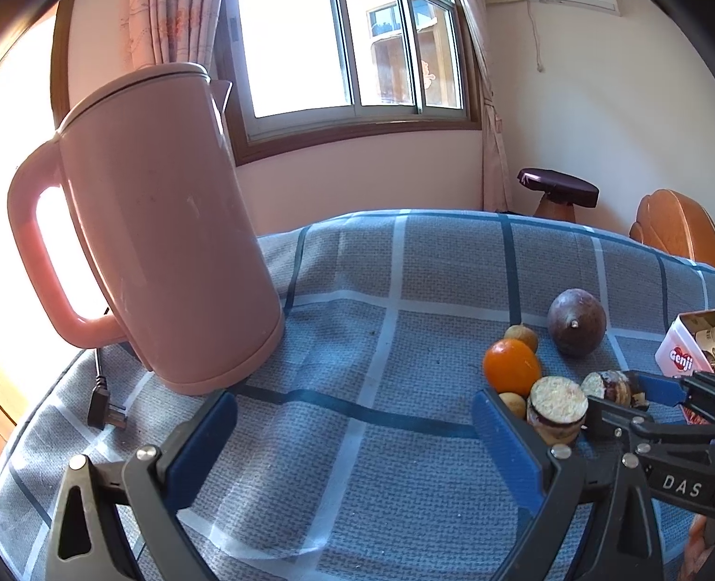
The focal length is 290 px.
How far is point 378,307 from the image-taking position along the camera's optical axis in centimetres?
24.0

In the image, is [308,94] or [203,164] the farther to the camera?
[308,94]

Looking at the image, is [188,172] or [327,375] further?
[327,375]

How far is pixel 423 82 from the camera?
4.387 ft

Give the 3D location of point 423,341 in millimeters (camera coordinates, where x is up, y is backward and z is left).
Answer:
(-39, -213, -50)

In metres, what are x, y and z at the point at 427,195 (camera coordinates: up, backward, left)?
(0.567, -1.603, -0.415)

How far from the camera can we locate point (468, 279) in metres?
0.23

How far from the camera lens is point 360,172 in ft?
3.96

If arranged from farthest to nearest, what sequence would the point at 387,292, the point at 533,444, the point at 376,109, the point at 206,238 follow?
the point at 376,109, the point at 387,292, the point at 206,238, the point at 533,444

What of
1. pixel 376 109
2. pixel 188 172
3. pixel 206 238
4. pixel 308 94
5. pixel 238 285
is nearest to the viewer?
pixel 188 172

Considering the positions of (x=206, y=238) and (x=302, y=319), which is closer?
(x=206, y=238)

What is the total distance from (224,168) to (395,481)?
224 millimetres

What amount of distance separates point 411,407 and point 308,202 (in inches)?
40.70

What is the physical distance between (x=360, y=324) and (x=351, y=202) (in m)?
1.09

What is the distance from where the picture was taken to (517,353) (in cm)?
15.3

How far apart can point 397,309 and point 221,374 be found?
5.89 inches

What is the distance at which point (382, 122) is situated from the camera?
118.0 cm

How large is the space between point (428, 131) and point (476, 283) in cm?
152.9

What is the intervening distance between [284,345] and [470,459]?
165mm

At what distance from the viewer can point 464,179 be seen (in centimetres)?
184.4

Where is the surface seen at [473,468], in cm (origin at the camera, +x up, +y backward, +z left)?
(-9.7, -12.6, -6.4)

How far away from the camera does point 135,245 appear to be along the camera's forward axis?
0.434 ft

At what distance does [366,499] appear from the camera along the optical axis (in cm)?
11.8
